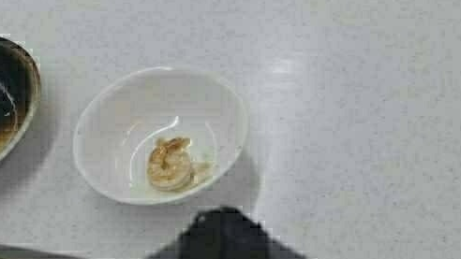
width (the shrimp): 3 centimetres
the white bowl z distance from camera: 51 centimetres
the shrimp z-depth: 48 centimetres
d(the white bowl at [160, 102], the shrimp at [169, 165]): 7 centimetres
